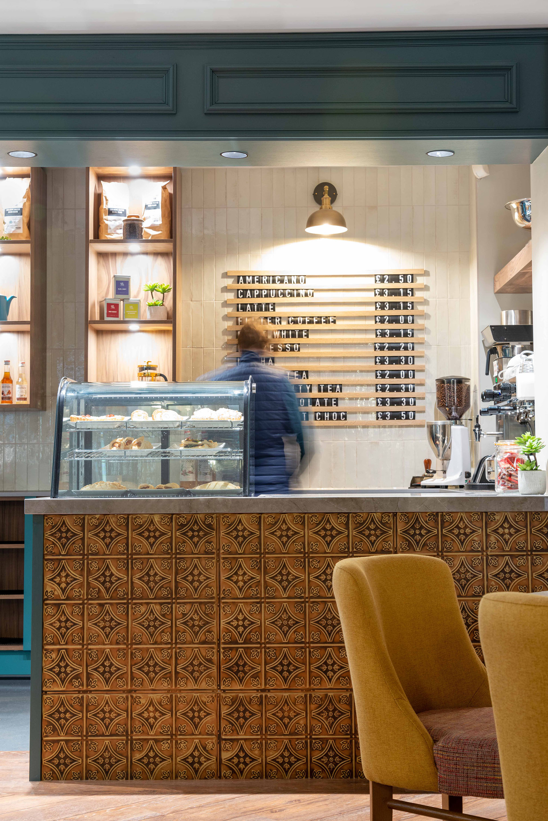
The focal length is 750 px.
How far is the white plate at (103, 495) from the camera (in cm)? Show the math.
Edge pixels: (70, 494), (129, 494)
True size: about 22.4 cm
Size in the image = 129 - 70 = 59 px
Depth = focal length * true size / size in the image = 750 * 22.4 / 59 = 284.7 cm
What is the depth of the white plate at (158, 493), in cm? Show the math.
Edge pixels: (127, 494), (190, 492)
True size: about 23.9 cm
Size in the image = sqrt((190 - 127)^2 + (494 - 492)^2) = 63 px
Depth = focal length * true size / size in the image = 750 * 23.9 / 63 = 284.5 cm
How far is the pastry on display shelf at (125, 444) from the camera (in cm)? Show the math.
Edge pixels: (103, 447), (152, 445)
True size: about 19.2 cm
Size in the image = sqrt((152 - 103)^2 + (447 - 445)^2) = 49 px
Depth = focal length * true size / size in the image = 750 * 19.2 / 49 = 293.9 cm
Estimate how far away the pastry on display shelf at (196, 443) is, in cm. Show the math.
Edge pixels: (179, 443), (218, 444)
True size: about 15.1 cm
Size in the image = sqrt((218 - 179)^2 + (444 - 443)^2) = 39 px
Depth = focal length * true size / size in the image = 750 * 15.1 / 39 = 290.4 cm
